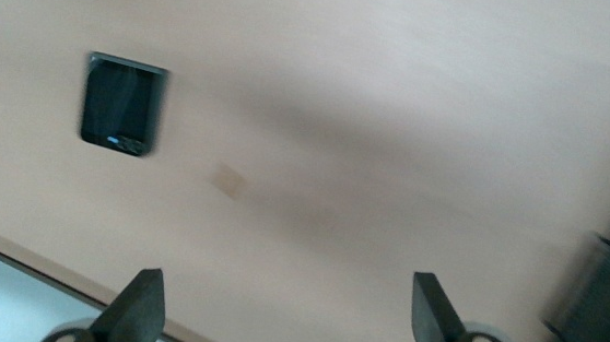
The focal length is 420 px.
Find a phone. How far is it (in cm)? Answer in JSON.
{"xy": [124, 93], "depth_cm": 38.3}
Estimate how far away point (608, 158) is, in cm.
33.9
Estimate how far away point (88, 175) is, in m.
0.408
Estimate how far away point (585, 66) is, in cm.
33.2
